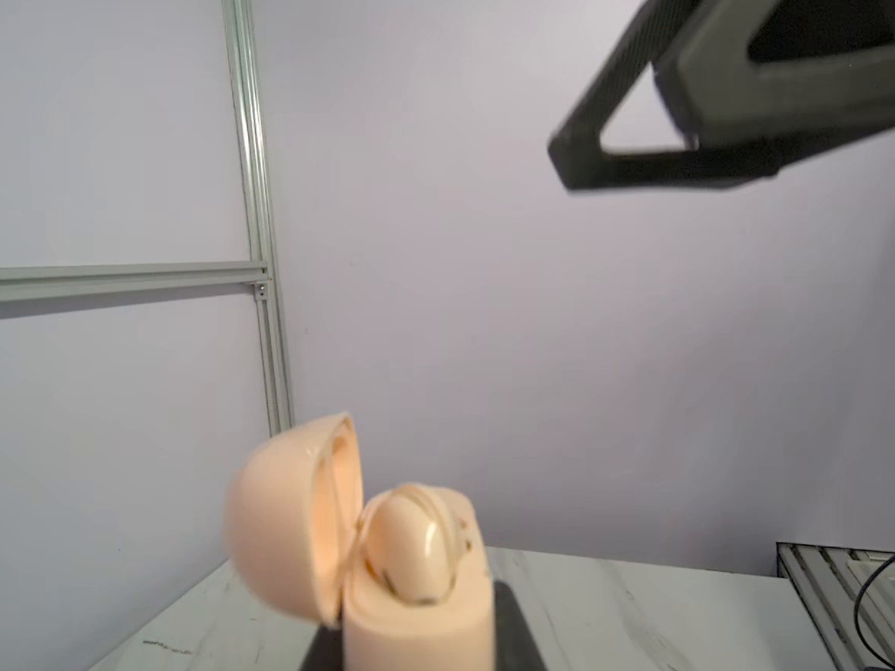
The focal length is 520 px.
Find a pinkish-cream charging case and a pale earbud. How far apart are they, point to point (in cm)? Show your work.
Pinkish-cream charging case: pixel (420, 651), depth: about 6.4 cm
Pale earbud: pixel (416, 543), depth: about 6.9 cm
Offset across the image: about 1.0 cm
Depth offset = 6.9 - 6.4 = 0.5 cm
Total distance = sqrt(offset across the image^2 + depth offset^2) = sqrt(1.0^2 + 0.5^2) = 1.1 cm
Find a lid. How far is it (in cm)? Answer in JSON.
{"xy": [293, 507], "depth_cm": 7.1}
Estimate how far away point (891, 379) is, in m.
0.607
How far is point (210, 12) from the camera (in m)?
0.776
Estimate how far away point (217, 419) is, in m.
0.766
